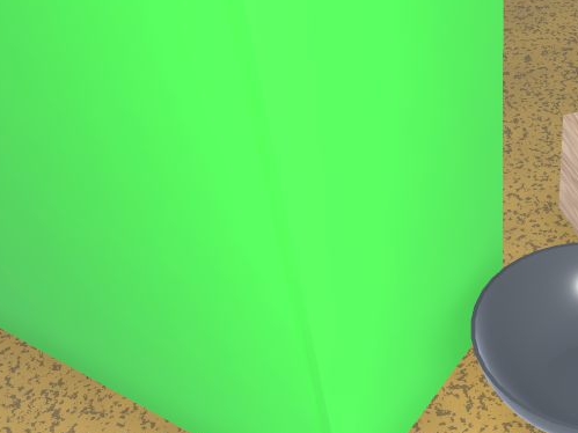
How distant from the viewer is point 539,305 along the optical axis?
0.660 metres

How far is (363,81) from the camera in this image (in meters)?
0.442

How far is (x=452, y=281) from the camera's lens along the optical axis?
60.6 cm

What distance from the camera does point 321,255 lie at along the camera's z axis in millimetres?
460

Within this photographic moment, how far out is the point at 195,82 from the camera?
40.2cm

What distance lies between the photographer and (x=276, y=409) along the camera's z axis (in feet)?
1.794

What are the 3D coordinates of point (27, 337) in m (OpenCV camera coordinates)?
(-0.204, 0.095, 0.740)

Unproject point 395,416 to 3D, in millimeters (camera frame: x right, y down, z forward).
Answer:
(69, 130, 597)

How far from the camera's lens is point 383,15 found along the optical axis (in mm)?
439

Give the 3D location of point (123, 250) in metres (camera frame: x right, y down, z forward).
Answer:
(-0.095, 0.020, 0.543)

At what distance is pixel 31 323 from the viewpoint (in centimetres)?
71.4

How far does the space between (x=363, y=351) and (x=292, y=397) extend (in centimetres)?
4.8

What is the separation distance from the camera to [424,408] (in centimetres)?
63.4
